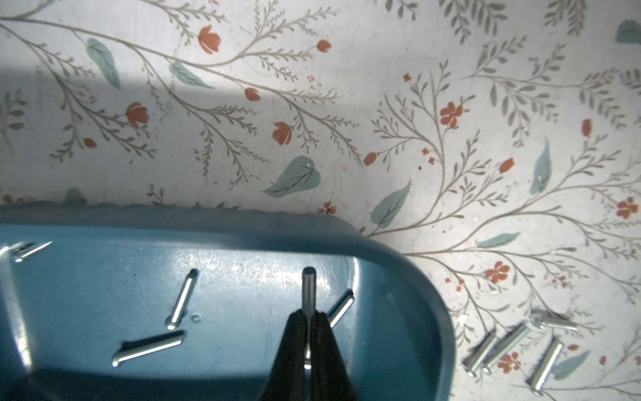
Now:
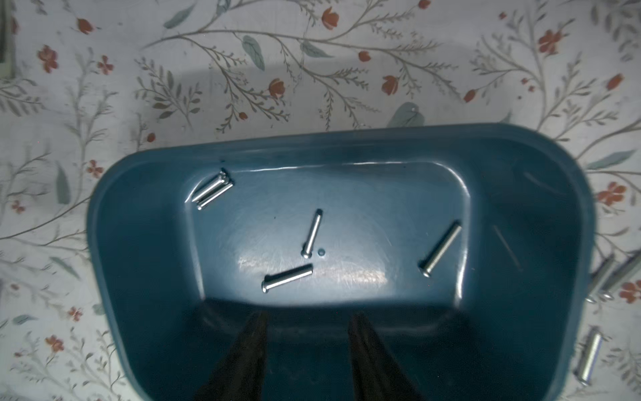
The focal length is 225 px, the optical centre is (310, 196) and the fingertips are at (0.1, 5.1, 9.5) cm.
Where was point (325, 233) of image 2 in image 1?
[201, 297]
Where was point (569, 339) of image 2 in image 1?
out of view
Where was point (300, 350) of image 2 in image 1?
out of view
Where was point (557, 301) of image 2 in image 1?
out of view
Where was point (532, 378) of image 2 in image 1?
out of view
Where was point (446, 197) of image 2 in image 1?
[338, 268]
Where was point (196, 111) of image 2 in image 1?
[18, 127]
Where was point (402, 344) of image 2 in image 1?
out of view
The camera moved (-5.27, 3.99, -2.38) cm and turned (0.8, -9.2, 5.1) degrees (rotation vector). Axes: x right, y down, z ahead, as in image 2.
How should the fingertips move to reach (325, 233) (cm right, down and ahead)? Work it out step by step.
In image 1: (201, 297)
Lens distortion: small
Corrected for the turn = (201, 297) rotated by (-0.8, 9.2, -5.1) degrees = (251, 302)
Disparity in x = 251 − 325 = -74 px
Pixels from centre = 251 − 310 = -59 px
Depth = (focal length × move right − pixels from centre × move ahead) ÷ disparity = (225 × (-5.27) − (-59) × (-2.38)) ÷ (-74) = (-1185.75 − 140.42) ÷ (-74) = -1326.17 ÷ (-74) = 17.9 cm
Right of the camera ≈ 1.2 cm
Down from the camera ≈ 2.8 cm
Offset = (right, down, depth) − fingertips = (1.2, 2.8, 17.9) − (0.1, 5.1, 9.5) = (1.1, -2.3, 8.4) cm
Between the fingers? no
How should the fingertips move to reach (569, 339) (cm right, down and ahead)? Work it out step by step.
In image 1: out of view, so can't triangulate
Estimated depth ≈ 11.1 cm
Right of the camera ≈ 12.8 cm
Down from the camera ≈ 6.6 cm
Offset = (right, down, depth) − fingertips = (12.8, 6.6, 11.1) − (0.1, 5.1, 9.5) = (12.7, 1.5, 1.6) cm
Between the fingers? no
